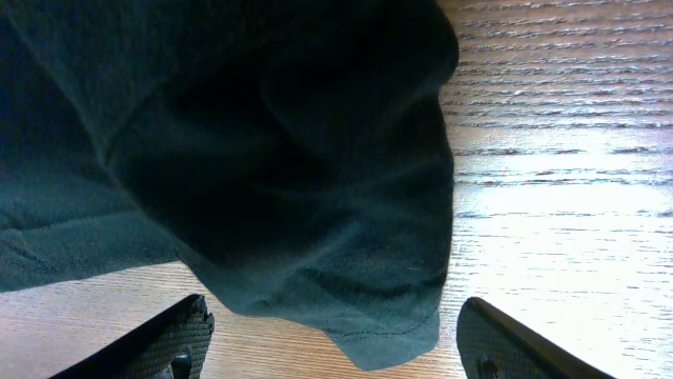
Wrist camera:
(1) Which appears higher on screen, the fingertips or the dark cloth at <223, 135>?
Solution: the dark cloth at <223, 135>
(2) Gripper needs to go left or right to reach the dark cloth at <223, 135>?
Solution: left
